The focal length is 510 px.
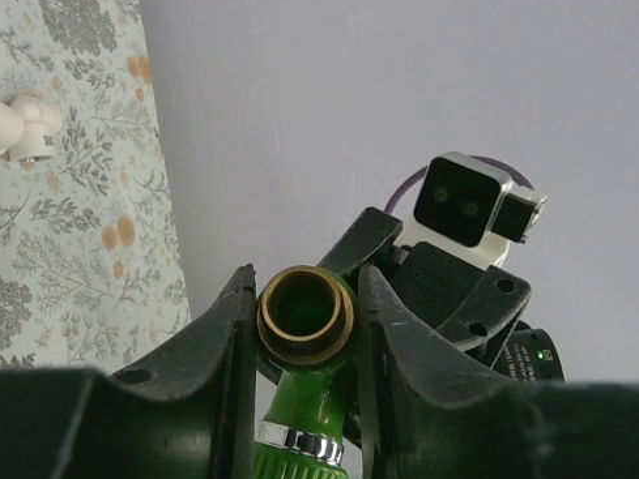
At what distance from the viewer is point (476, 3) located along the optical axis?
73.4 centimetres

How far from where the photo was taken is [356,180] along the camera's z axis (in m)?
0.784

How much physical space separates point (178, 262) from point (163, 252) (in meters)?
0.044

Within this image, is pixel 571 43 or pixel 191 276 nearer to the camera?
pixel 571 43

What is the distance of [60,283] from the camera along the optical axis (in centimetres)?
49.3

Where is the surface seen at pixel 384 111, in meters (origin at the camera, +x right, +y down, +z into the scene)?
(0.099, -0.194, 0.768)

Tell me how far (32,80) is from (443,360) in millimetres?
535

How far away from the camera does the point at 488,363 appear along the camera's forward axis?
0.229 meters

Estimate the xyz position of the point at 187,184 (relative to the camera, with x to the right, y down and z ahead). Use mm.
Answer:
(-211, -88, 816)

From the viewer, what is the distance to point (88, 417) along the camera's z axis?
0.109ft

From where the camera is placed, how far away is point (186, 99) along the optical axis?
0.804 metres

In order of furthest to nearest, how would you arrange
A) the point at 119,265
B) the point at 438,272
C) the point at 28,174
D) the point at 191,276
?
1. the point at 191,276
2. the point at 119,265
3. the point at 28,174
4. the point at 438,272

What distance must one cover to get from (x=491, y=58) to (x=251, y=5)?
37.4cm

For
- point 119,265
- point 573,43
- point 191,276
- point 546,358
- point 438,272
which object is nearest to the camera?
point 438,272

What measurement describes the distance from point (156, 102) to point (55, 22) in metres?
0.265

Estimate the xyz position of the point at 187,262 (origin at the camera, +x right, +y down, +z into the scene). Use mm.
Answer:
(-212, 37, 828)

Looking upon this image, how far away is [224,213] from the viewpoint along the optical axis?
815 millimetres

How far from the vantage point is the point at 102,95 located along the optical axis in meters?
0.613

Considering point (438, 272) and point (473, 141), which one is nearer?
point (438, 272)

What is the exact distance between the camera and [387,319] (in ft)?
0.339

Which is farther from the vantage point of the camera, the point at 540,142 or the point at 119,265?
the point at 540,142

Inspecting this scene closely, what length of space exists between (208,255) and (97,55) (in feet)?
1.118

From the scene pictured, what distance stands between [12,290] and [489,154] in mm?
628
